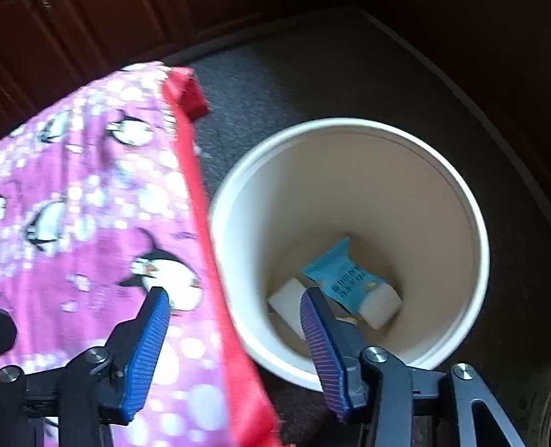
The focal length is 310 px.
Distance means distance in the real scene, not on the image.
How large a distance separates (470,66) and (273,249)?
0.885m

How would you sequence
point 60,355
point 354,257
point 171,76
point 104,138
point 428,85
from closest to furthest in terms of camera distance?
point 60,355, point 104,138, point 171,76, point 354,257, point 428,85

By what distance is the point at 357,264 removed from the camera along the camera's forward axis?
0.483 m

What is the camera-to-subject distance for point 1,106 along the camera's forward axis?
0.895m

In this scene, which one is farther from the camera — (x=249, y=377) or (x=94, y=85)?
(x=94, y=85)

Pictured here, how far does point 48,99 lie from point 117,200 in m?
1.278

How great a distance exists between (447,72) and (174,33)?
1053 millimetres

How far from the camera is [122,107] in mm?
258

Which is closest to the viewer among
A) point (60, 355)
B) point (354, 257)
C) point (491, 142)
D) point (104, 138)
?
point (60, 355)

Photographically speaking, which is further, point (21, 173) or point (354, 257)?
point (354, 257)

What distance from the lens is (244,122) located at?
97.4 cm

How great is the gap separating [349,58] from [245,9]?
463mm

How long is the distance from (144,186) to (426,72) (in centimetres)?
116.4

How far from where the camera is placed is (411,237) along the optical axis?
0.386 m

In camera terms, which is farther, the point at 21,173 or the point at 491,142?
the point at 491,142

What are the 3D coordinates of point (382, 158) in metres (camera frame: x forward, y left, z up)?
(0.332, -0.122, 0.072)

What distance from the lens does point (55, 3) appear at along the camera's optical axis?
694 mm

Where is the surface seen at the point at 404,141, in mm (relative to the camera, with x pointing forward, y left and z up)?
(303, -139, 85)

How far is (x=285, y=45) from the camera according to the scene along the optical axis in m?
1.150

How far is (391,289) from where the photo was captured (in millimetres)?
446

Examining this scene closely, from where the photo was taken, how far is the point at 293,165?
0.348 metres

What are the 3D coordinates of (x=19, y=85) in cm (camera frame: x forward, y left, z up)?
(87.4, 104.2, 58.6)

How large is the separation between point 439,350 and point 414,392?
0.609 feet
